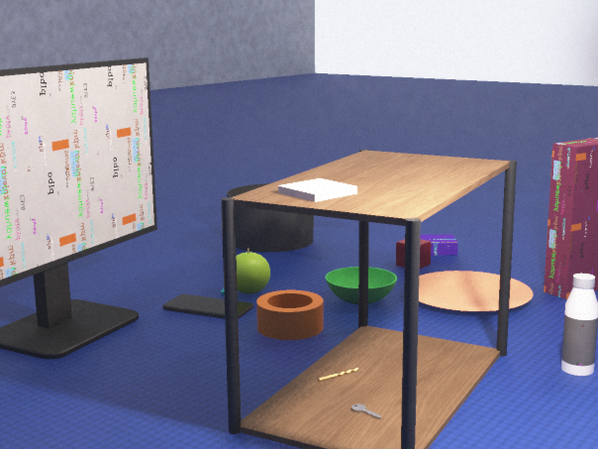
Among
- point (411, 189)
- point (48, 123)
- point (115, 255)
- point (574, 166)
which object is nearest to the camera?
point (411, 189)

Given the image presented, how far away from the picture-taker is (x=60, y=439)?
1.069 m

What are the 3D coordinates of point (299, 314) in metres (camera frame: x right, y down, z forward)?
(0.001, 0.145, 1.373)

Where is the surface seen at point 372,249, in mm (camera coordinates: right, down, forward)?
(164, 55, 1897)

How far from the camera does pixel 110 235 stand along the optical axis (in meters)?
1.511

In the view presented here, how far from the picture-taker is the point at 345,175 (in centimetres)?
114.3

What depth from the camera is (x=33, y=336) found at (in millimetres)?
1381

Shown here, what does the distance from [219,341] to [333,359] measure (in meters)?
0.205

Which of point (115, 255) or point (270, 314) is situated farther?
point (115, 255)

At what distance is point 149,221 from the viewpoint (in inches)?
63.26

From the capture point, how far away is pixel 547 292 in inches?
62.70

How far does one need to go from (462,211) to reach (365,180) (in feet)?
3.879

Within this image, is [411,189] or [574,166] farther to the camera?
[574,166]

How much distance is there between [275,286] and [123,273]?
1.081 ft

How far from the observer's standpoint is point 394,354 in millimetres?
1299

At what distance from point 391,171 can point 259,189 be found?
208mm

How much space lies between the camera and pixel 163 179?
8.854 feet
